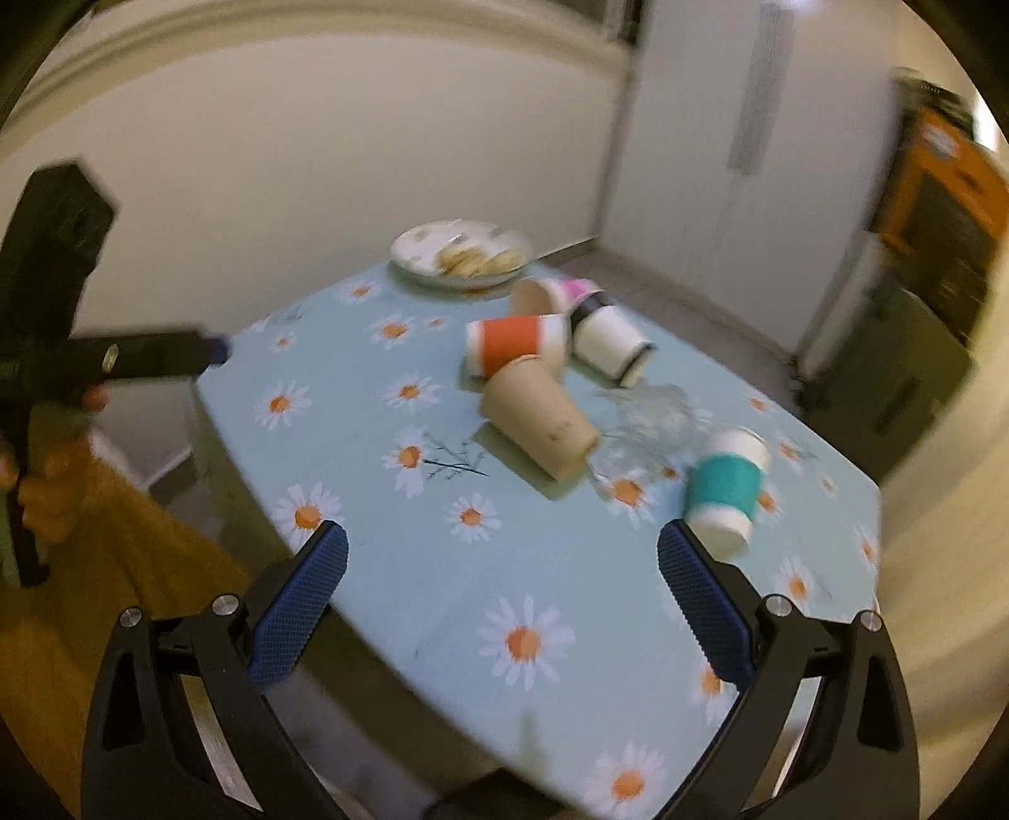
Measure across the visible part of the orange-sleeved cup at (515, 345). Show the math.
True size ≈ 9.5 cm
Edges: (466, 345), (569, 347)
Size in the image = sqrt((569 - 466)^2 + (347 - 345)^2) = 103 px
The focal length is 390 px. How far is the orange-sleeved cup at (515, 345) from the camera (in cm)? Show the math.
Distance = focal length * true size / size in the image = 390 * 9.5 / 103 = 36.0 cm
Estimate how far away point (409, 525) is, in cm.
28.1
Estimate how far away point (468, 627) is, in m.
0.23
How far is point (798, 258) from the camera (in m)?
1.04
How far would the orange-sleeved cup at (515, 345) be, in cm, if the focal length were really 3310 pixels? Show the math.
Distance = focal length * true size / size in the image = 3310 * 9.5 / 103 = 305.3 cm
